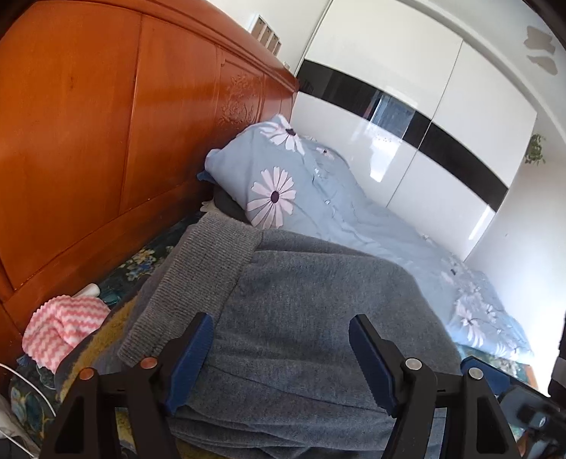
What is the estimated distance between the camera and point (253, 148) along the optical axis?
572 millimetres

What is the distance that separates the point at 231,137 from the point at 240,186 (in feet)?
0.91

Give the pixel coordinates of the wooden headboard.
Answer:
(83, 137)

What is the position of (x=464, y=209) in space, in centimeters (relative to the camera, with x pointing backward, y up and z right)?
(-159.5, 22.0, 157.8)

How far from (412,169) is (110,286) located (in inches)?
76.33

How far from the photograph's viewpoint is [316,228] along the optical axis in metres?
0.68

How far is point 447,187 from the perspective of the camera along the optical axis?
5.174 ft

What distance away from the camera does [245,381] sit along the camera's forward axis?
9.8 centimetres

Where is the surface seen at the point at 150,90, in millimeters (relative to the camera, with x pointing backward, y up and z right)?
(-307, 249, -225)

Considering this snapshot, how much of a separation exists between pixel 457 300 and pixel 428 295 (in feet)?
0.76

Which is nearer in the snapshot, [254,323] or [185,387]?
[185,387]

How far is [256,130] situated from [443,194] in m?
1.71

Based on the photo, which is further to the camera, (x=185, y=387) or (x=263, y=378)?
(x=263, y=378)

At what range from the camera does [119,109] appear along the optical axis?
0.26 m

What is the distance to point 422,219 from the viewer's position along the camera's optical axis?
5.695ft

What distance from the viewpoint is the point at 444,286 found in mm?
842

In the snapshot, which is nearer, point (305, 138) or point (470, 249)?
point (305, 138)

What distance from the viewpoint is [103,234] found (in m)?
0.34
